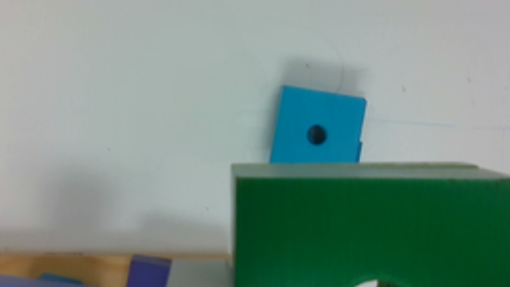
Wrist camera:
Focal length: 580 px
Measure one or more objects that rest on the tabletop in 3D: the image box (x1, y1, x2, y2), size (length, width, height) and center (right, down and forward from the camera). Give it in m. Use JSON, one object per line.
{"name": "blue block with hole", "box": [270, 86, 367, 163], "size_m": [0.069, 0.061, 0.027], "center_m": [0.050, -0.012, 0.482]}

